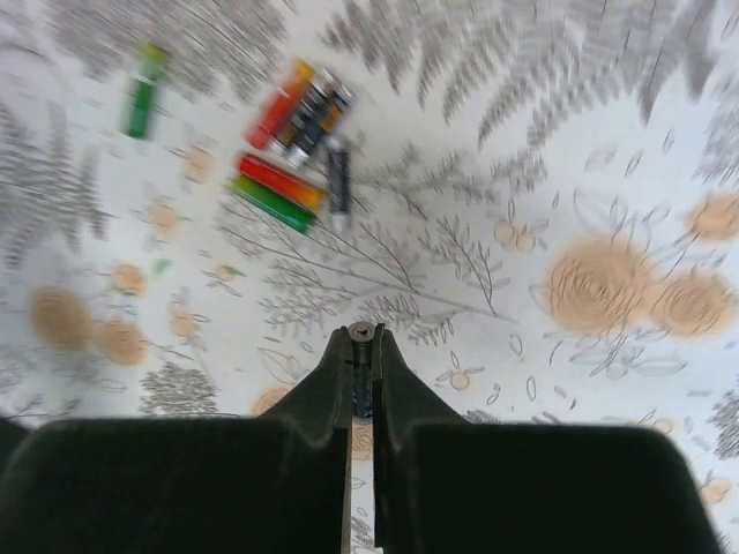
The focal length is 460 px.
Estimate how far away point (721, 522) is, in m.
0.223
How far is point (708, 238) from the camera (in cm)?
19.0
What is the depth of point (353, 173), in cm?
20.9
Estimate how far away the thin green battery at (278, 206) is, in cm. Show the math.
True span ≈ 4.2 cm
Edges: (232, 180), (309, 224)
Span in pixels = √((309 − 232)² + (224 − 180)²) = 89 px
Depth = focal length × true span ÷ span in pixels = 460 × 4.2 ÷ 89 = 21.7 cm
